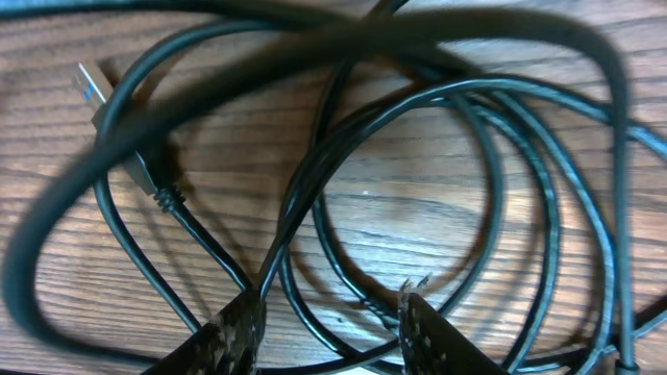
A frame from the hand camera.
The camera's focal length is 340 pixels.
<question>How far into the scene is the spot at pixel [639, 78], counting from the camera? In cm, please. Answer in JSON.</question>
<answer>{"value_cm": 9.5}</answer>
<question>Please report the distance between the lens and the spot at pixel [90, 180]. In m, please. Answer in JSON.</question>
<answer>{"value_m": 0.116}</answer>
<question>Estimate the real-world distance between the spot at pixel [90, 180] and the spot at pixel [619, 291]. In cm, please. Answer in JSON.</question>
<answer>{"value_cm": 18.9}</answer>
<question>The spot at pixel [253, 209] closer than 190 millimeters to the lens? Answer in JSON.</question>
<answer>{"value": true}</answer>
